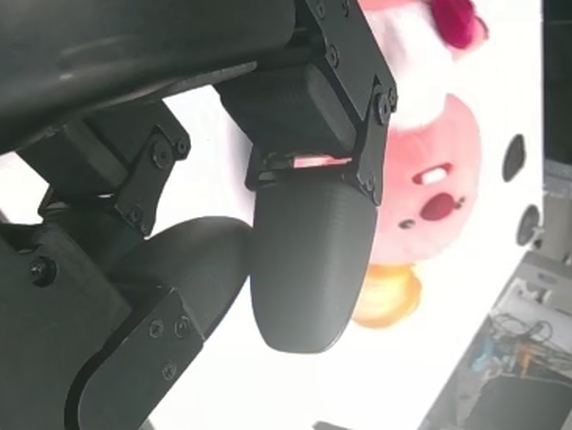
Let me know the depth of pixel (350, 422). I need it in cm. 58.2 cm.
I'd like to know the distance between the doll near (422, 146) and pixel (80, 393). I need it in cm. 28.0 cm.
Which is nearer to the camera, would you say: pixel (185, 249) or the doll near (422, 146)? Pixel (185, 249).
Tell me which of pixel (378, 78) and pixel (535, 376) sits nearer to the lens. Pixel (378, 78).
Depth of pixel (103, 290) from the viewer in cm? 9.4 cm.
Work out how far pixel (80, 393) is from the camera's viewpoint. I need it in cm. 8.8 cm.
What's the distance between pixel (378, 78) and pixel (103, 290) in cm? 8.3 cm.
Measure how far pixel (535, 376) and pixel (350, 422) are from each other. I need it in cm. 228.2 cm.
